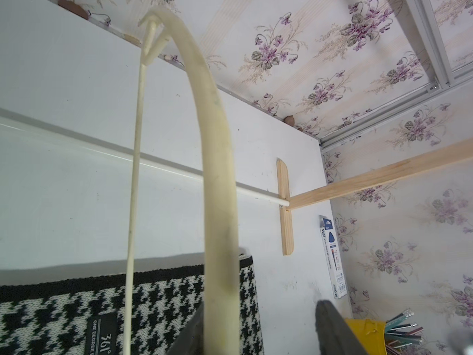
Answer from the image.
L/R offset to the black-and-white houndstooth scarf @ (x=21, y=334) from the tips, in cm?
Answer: 23 cm to the left
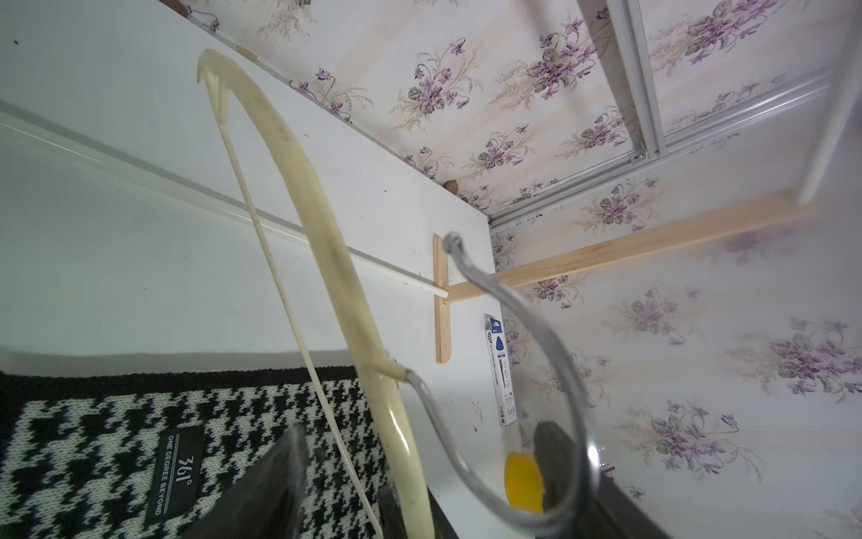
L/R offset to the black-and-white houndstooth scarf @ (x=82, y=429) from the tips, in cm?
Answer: 23 cm to the left
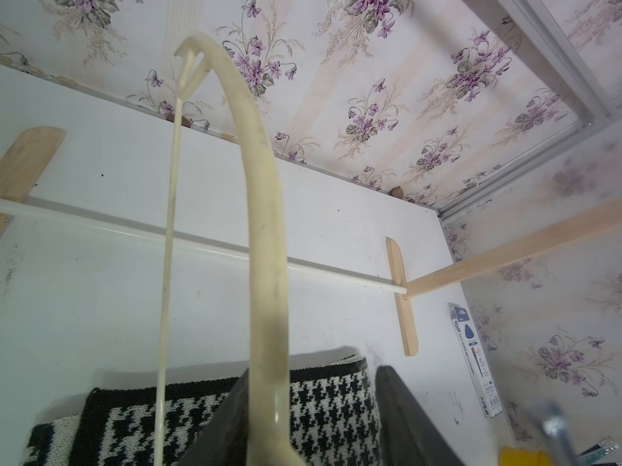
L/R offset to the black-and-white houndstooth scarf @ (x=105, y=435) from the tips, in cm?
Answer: 19 cm to the left
